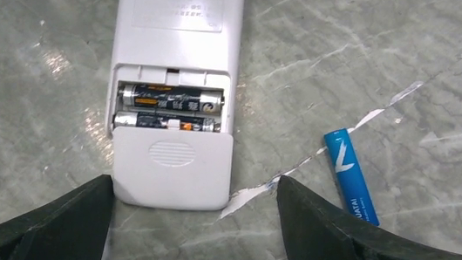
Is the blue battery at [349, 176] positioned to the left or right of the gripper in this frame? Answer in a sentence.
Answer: Measured against the claw, the blue battery at [349, 176] lies right.
